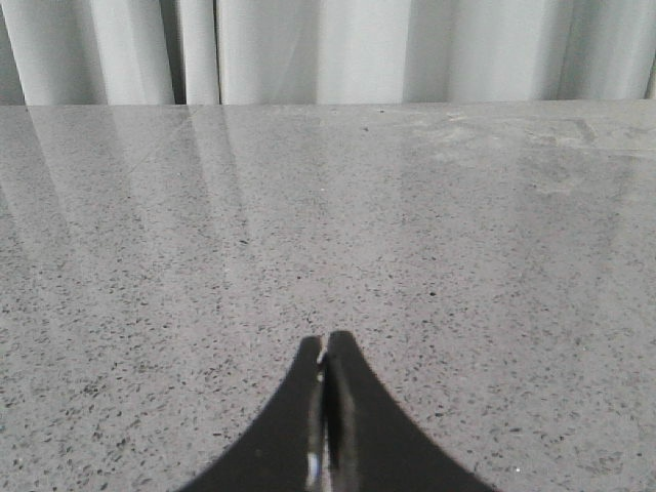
farthest of the point at x=493, y=257 and the point at x=623, y=37:
the point at x=623, y=37
the point at x=570, y=16 z distance from camera:
604 millimetres
further back: the point at x=154, y=415 or the point at x=132, y=104:
the point at x=132, y=104
Distance (the point at x=568, y=364, the point at x=159, y=374):
178 millimetres
measured distance the point at x=570, y=16 to the point at x=132, y=104:
548 millimetres
the point at x=568, y=364 camera range:
221 millimetres
Euclidean distance the point at x=154, y=415 to the point at x=493, y=257:
203 millimetres
the point at x=159, y=374 distance from lens:
221 millimetres
